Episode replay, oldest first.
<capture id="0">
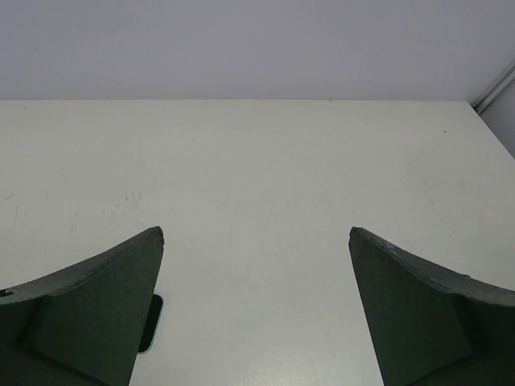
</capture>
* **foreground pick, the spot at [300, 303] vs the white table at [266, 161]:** the spot at [300, 303]
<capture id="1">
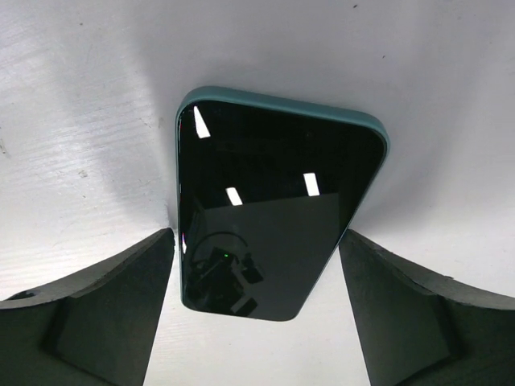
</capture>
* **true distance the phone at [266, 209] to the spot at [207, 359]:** 20.0 centimeters
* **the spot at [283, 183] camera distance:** 11.6 centimeters
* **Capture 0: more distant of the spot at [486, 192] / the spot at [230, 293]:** the spot at [486, 192]
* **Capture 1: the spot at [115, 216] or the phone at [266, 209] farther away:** the spot at [115, 216]
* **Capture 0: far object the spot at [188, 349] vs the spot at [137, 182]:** the spot at [137, 182]
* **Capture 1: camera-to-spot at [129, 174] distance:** 13.0 centimeters
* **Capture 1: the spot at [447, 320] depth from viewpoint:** 6.2 centimeters
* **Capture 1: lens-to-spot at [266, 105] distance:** 9.6 centimeters
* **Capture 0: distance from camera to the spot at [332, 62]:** 63.2 centimeters
